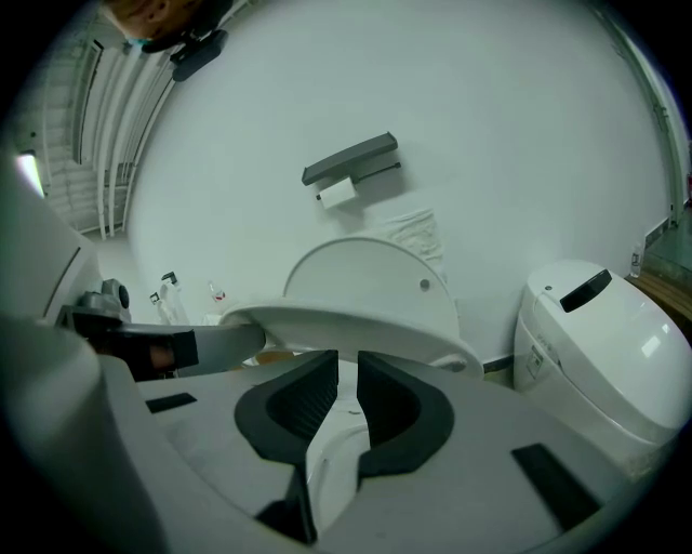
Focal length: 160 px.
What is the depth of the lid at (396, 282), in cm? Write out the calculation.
Real size: about 27.0 cm
Endpoints: (299, 260), (449, 295)
Size in the image = sqrt((449 - 299)^2 + (295 - 260)^2) = 154 px
Distance from the camera = focal length * real size / size in the image = 160 * 27.0 / 154 = 28.1 cm
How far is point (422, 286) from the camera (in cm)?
24.5
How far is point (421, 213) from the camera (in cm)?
24.8
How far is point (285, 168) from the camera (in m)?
0.513
